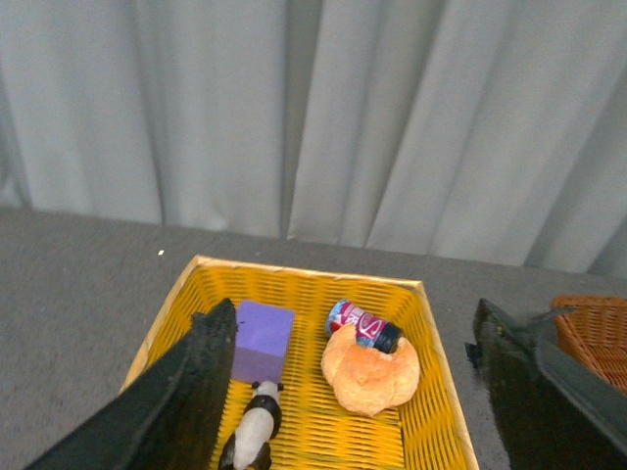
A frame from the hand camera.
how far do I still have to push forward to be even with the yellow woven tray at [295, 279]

31 cm from the fingertips.

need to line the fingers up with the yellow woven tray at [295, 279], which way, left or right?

From what I can see, left.

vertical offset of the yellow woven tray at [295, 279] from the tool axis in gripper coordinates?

Go 21 cm down.

